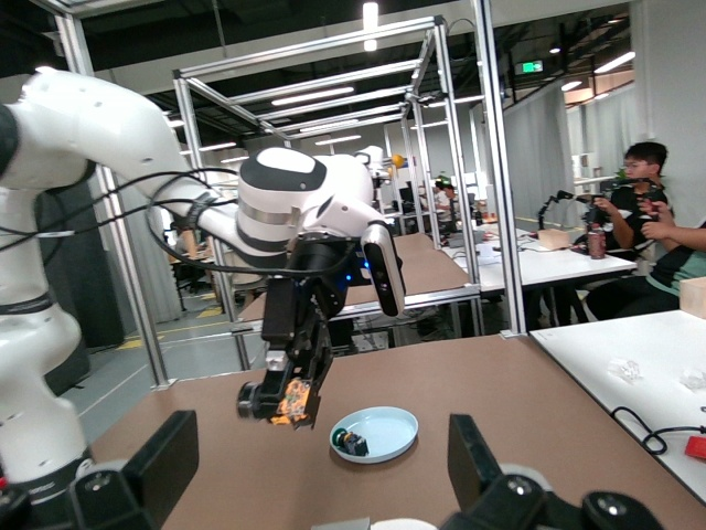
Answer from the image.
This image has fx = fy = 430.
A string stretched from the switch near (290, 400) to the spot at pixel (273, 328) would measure 76 mm.
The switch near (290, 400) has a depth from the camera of 439 mm.
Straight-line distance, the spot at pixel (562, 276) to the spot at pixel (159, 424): 1776 mm.
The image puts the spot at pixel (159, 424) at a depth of 1130 mm.
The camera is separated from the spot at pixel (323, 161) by 492 mm.
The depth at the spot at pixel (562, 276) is 2008 mm.
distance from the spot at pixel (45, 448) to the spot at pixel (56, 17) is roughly 1164 mm
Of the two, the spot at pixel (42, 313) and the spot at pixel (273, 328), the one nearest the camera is the spot at pixel (273, 328).
